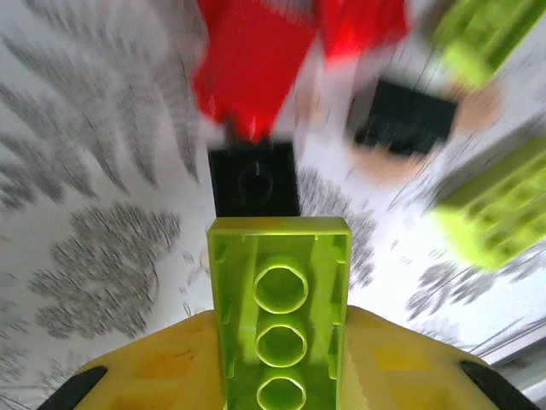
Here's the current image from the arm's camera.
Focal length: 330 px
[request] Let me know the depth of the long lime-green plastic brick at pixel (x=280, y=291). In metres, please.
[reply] 0.08
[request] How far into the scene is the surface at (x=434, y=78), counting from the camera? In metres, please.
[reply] 0.15
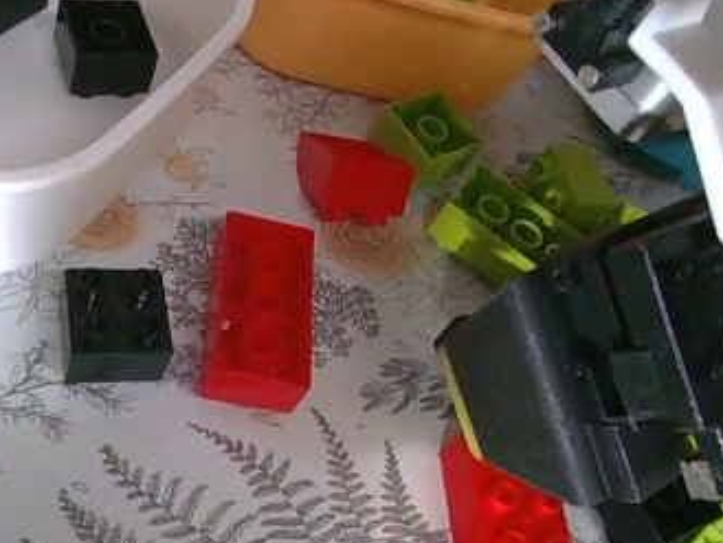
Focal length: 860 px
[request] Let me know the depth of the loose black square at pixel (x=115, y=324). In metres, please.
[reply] 0.25
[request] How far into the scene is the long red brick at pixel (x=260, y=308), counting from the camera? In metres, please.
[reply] 0.28
